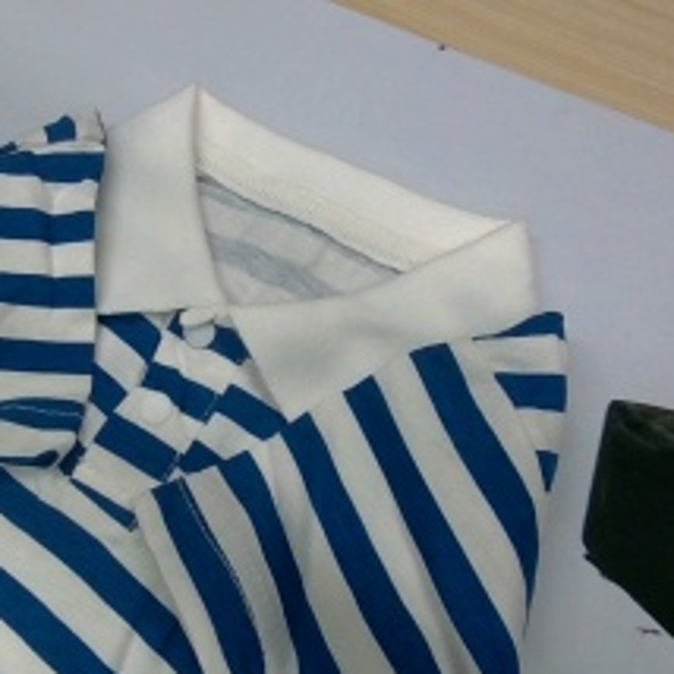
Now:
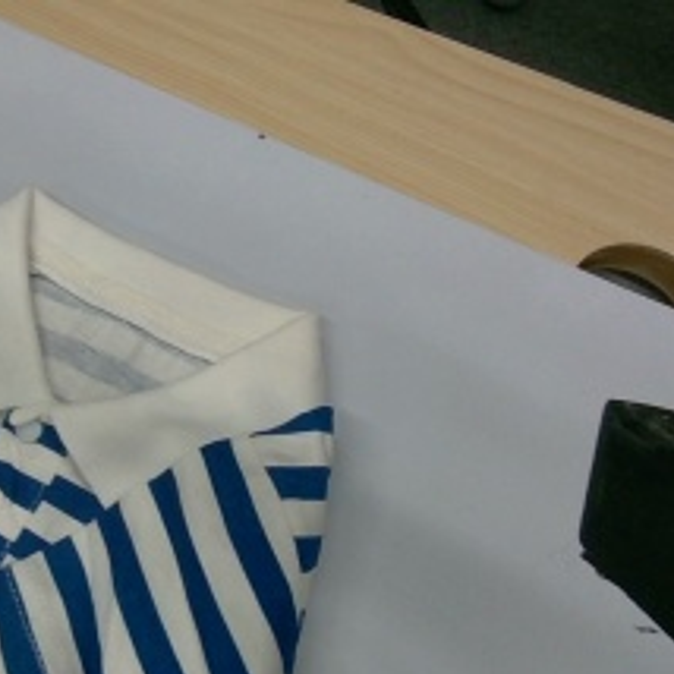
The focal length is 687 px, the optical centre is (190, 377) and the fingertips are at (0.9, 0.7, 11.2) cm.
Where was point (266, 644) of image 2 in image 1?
[510, 568]
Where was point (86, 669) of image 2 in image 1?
[282, 593]
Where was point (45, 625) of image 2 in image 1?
[234, 541]
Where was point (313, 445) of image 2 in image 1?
[549, 350]
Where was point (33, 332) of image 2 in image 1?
[200, 234]
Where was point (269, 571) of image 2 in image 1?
[509, 486]
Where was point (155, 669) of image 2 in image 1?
[368, 594]
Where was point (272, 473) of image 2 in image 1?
[502, 380]
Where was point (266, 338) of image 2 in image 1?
[466, 247]
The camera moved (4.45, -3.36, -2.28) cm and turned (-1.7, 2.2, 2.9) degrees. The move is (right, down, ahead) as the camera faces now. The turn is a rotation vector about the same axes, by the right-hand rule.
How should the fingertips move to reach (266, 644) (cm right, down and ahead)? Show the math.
Same point in image 1: (510, 568)
Lens distortion: small
With the camera's turn undone = (510, 568) rotated by (1.7, -2.2, -2.9) degrees = (485, 528)
Disparity in x = 485 - 266 = 219 px
Pixels from centre = 485 - 190 = 295 px
Depth = (focal length × move right - pixels from centre × move ahead) / disparity = (687 × 4.45 - 295 × (-2.28)) / 219 = (3057.15 - (-672.6)) / 219 = 3729.75 / 219 = 17.0 cm
Right of the camera = (x - centre x) × depth / focal length = (266 - 190) × 17.0 / 687 = 1.9 cm
Down from the camera = (y - centre y) × depth / focal length = (644 - 377) × 17.0 / 687 = 6.6 cm
Offset = (right, down, depth) - fingertips = (1.9, 6.6, 17.0) - (0.9, 0.7, 11.2) = (1.0, 5.9, 5.8) cm
Would the fingertips close on that exact spot? no
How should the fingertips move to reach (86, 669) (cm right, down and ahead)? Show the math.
Same point in image 1: (282, 593)
Lens distortion: small
With the camera's turn undone = (282, 593) rotated by (1.7, -2.2, -2.9) degrees = (265, 566)
Disparity in x = 265 - 86 = 179 px
Pixels from centre = 265 - 190 = 75 px
Depth = (focal length × move right - pixels from centre × move ahead) / disparity = (687 × 4.45 - 75 × (-2.28)) / 179 = (3057.15 - (-171)) / 179 = 3228.15 / 179 = 18.0 cm
Right of the camera = (x - centre x) × depth / focal length = (86 - 190) × 18.0 / 687 = -2.7 cm
Down from the camera = (y - centre y) × depth / focal length = (669 - 377) × 18.0 / 687 = 7.7 cm
Offset = (right, down, depth) - fingertips = (-2.7, 7.7, 18.0) - (0.9, 0.7, 11.2) = (-3.6, 7.0, 6.8) cm
Would the fingertips close on that exact spot? no
